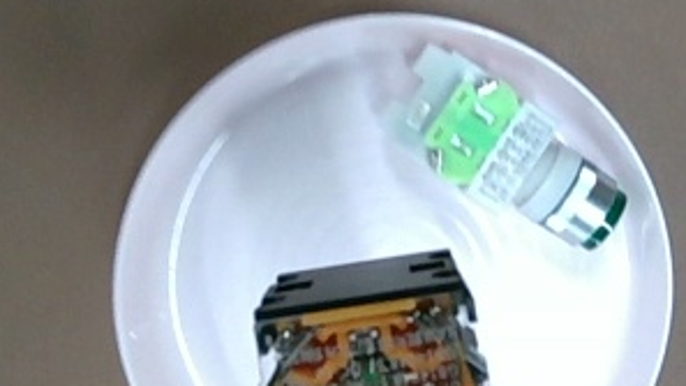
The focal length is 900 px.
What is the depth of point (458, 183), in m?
0.284
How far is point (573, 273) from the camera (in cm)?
31.2
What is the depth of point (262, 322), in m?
0.145
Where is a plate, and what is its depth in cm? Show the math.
Position in the image: (278, 172)
Opposite edges: (119, 244), (668, 248)
Apparent size = √((668 - 119)² + (248 - 244)²) = 549 px
Actual size ≈ 18.4 cm
Distance = focal length × actual size / apparent size = 900 × 18.4 / 549 = 30.2 cm
